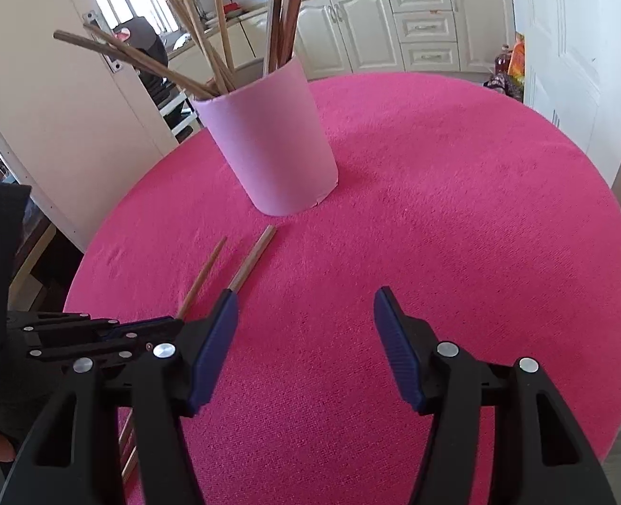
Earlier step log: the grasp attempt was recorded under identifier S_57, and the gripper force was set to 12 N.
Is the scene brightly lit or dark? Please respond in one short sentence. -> The scene is brightly lit.
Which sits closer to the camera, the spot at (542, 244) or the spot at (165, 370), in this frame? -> The spot at (165, 370)
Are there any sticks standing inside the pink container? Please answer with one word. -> Yes
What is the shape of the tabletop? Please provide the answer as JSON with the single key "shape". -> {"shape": "round"}
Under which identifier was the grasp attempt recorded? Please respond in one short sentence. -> The grasp attempt was recorded under identifier S_57.
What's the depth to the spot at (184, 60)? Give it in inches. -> 57.2 inches
